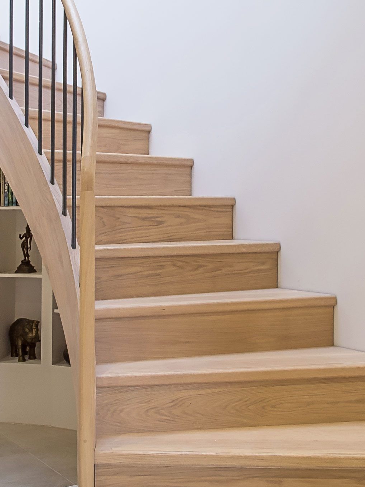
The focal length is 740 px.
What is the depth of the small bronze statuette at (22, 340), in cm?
418.4
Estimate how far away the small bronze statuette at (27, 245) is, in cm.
416.8
